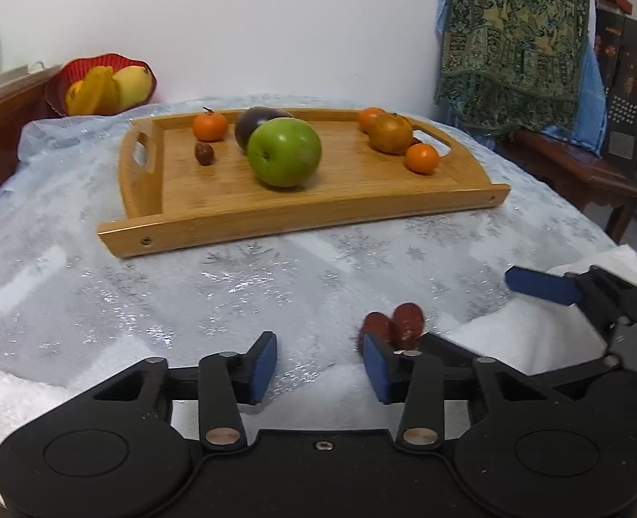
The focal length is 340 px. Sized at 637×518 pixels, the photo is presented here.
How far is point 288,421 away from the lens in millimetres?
141

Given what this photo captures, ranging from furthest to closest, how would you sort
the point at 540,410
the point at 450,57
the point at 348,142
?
the point at 450,57 > the point at 348,142 > the point at 540,410

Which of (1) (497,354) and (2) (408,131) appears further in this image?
(2) (408,131)

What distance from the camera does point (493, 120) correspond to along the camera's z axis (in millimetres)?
741

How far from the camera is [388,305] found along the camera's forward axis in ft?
0.691

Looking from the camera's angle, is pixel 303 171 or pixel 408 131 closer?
pixel 303 171

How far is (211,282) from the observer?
20.1 centimetres

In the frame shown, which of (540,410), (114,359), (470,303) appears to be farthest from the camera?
(470,303)

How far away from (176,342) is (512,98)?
3.130ft

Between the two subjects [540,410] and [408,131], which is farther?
[408,131]

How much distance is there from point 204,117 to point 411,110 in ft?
2.211

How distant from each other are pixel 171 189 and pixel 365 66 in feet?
2.189

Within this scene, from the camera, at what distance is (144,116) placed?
420mm

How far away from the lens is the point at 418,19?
2.205ft

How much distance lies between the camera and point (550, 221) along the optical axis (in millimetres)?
345

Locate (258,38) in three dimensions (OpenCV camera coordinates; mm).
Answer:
(-133, -480, 615)

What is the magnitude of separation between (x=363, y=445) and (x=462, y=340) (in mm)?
148

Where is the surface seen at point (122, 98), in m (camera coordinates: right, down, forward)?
(-0.320, -0.261, 0.437)

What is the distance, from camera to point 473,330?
191 millimetres

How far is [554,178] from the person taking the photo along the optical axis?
639mm

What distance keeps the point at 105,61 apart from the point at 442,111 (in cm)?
81.1

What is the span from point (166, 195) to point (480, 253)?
26.8cm

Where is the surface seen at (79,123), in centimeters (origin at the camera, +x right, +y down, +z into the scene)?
(-33.7, -18.8, 35.7)
